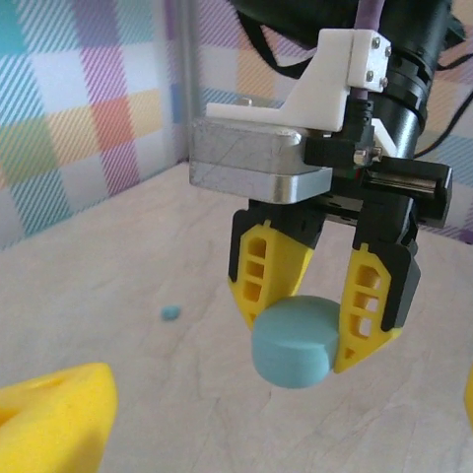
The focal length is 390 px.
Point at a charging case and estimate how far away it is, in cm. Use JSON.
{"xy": [295, 341], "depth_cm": 16.7}
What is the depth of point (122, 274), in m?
0.548
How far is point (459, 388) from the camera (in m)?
0.427
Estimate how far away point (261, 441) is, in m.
0.360
